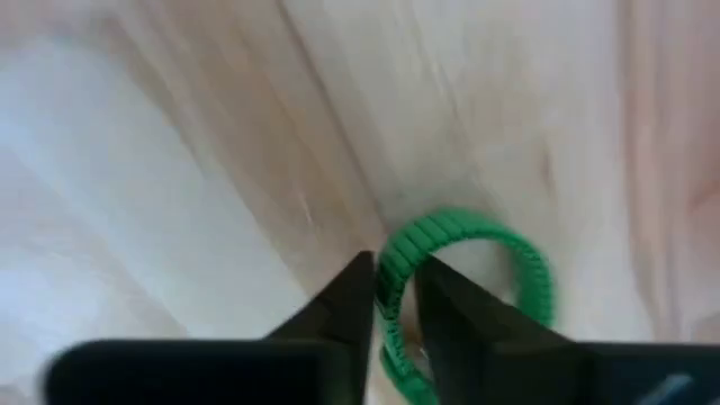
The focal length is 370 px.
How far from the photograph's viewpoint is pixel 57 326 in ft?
0.39

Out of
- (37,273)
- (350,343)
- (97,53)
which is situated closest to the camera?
(350,343)

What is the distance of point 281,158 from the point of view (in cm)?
10.1

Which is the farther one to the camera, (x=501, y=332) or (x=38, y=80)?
(x=38, y=80)

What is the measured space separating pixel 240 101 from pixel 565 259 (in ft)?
0.39

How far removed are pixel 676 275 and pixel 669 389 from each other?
136 mm

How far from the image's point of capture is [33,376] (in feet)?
0.41

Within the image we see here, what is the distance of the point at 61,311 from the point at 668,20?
7.66 inches

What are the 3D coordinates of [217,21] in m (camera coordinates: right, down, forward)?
(-0.033, -0.042, 0.084)

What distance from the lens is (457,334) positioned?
71 mm

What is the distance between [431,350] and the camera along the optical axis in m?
0.09

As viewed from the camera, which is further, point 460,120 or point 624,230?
point 624,230

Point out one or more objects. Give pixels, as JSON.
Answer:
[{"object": "green ribbed ring", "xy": [467, 295]}]

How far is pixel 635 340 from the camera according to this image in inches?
6.03

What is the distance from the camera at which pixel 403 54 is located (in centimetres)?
9.2

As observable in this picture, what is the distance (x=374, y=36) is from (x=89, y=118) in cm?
7.4

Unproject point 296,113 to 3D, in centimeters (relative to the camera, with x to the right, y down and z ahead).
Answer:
(-1.7, -2.4, 9.6)

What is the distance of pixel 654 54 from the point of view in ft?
0.33
